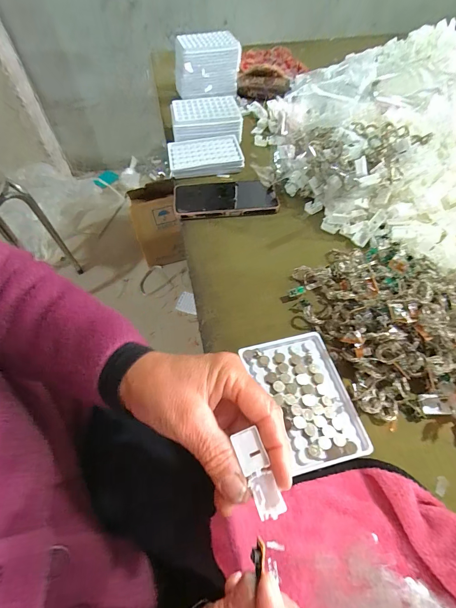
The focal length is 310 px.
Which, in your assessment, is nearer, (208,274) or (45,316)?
(45,316)

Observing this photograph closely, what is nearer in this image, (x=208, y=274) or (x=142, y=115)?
(x=208, y=274)

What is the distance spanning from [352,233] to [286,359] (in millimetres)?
235

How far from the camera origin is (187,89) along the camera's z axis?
71.4cm

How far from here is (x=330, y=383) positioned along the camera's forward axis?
320 millimetres

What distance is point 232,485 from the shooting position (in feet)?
0.67

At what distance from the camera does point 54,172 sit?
1504 mm

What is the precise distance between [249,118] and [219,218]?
0.34 m

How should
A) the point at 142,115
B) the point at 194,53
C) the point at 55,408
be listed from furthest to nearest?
the point at 142,115 > the point at 194,53 > the point at 55,408

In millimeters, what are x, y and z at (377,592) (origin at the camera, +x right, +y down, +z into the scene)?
(114, 220, 237)

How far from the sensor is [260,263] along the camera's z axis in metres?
0.45

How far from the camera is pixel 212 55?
0.66 meters

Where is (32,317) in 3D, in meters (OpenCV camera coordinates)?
(-0.168, 0.012, 0.269)

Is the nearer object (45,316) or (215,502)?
(215,502)

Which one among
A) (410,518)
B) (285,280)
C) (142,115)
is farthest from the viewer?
(142,115)

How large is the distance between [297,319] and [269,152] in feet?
1.19

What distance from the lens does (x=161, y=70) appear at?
0.73 m

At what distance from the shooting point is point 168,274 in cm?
134.7

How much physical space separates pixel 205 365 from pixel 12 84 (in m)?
1.56

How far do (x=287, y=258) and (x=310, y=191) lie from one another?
0.437 ft

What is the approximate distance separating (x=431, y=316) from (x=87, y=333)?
1.083 ft

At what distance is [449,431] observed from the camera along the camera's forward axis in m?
0.31

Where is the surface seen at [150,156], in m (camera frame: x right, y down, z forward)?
(-0.433, -0.820, 1.731)
